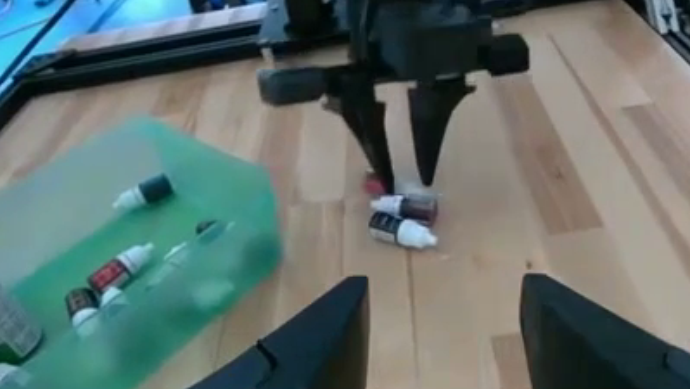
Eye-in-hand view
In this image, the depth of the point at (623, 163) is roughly 0.404 m.
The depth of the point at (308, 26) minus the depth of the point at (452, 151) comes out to 0.212 m.
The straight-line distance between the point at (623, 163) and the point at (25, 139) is 0.604 m.
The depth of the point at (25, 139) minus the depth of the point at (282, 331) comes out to 0.559 m.
